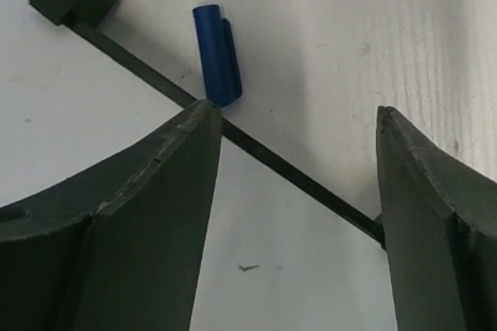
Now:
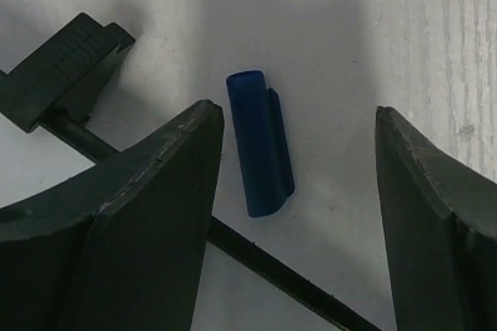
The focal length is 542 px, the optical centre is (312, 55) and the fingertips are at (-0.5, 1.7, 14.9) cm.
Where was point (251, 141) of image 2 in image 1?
[210, 54]
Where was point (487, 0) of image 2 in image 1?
out of view
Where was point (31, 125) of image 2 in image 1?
[59, 22]
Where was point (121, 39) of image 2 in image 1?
out of view
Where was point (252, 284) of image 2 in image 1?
[234, 157]
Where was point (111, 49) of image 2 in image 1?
out of view
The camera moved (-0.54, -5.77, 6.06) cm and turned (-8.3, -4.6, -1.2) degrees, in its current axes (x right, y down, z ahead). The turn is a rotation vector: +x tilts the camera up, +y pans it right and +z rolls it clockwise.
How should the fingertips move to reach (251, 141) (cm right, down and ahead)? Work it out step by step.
Match in image 1: (210, 54)
Lens distortion: small
With the camera's turn undone = (210, 54) rotated by (8.3, 4.6, 1.2) degrees = (255, -26)
Parallax in y = -26 - 141 = -167 px
Pixels from centre = -26 - 55 = -81 px
Depth = (focal length · move down - pixels from centre · move ahead) / parallax = (542 · (-5.77) - (-81) · 6.06) / (-167) = (-3127.34 - (-490.86)) / (-167) = -2636.48 / (-167) = 15.8 cm
Right of the camera = (x - centre x) · depth / focal length = (251 - 312) · 15.8 / 542 = -1.8 cm
Down from the camera = (y - centre y) · depth / focal length = (141 - 55) · 15.8 / 542 = 2.5 cm
From the fingertips = (right, down, depth) - fingertips = (-1.8, 2.5, 15.8) - (-0.5, 1.7, 14.9) = (-1.3, 0.8, 0.9) cm
Is that point where the fingertips would close? maybe
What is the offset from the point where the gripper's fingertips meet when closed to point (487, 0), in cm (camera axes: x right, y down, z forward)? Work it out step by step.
Match in image 1: out of view, so can't triangulate
Depth ≈ 15.3 cm
Right of the camera = (x - centre x) · depth / focal length = (487 - 312) · 15.3 / 542 = 4.9 cm
Down from the camera = (y - centre y) · depth / focal length = (0 - 55) · 15.3 / 542 = -1.6 cm
From the fingertips = (right, down, depth) - fingertips = (4.9, -1.6, 15.3) - (-0.5, 1.7, 14.9) = (5.4, -3.3, 0.4) cm
Is that point where the fingertips would close? no
